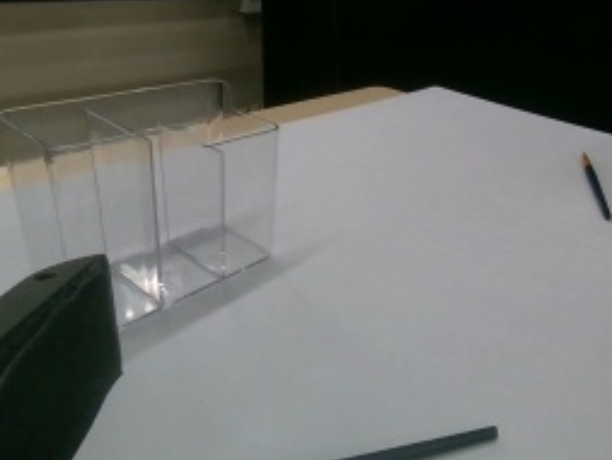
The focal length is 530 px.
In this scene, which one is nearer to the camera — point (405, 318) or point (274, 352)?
point (274, 352)

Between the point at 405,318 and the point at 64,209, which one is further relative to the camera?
the point at 405,318

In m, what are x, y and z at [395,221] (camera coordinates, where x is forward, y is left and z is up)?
(0.394, -0.068, 0.006)

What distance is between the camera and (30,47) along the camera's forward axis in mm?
1392

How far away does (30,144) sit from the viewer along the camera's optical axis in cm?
22.1

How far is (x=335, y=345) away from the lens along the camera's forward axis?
0.888 ft

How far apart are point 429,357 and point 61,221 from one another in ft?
0.609

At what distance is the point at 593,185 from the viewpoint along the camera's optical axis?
0.470m

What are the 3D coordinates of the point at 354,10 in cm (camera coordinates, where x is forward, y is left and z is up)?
(165.9, -15.4, 69.1)

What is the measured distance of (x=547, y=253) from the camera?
36.8cm

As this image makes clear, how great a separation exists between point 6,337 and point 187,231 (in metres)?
0.214

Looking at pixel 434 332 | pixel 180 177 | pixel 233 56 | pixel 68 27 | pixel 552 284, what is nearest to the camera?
pixel 180 177

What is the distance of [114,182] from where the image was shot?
0.235 metres

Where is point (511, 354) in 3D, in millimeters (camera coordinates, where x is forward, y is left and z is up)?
(273, -109, -66)

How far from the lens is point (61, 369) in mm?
72

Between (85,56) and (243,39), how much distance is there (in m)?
0.609

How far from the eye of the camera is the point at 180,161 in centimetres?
25.5

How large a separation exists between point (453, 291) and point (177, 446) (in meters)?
0.185

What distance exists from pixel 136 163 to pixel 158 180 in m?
0.015

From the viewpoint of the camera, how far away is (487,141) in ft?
1.874

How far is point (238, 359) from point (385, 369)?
73 millimetres

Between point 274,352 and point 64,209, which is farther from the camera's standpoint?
point 274,352

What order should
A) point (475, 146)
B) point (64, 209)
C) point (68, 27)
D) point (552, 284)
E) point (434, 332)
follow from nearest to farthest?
point (64, 209), point (434, 332), point (552, 284), point (475, 146), point (68, 27)
